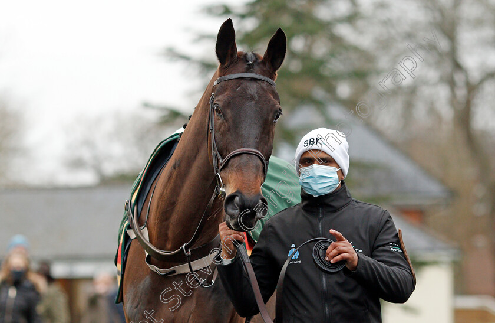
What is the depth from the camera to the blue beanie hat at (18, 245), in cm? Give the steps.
Edge pixels: (14, 235), (28, 256)
Real size across the line of sight ≈ 28.6 cm
Size in the image = √((28 − 14)² + (256 − 235)²) = 25 px
Focal length ≈ 1200 px
Depth = focal length × real size / size in the image = 1200 × 28.6 / 25 = 1372.8 cm
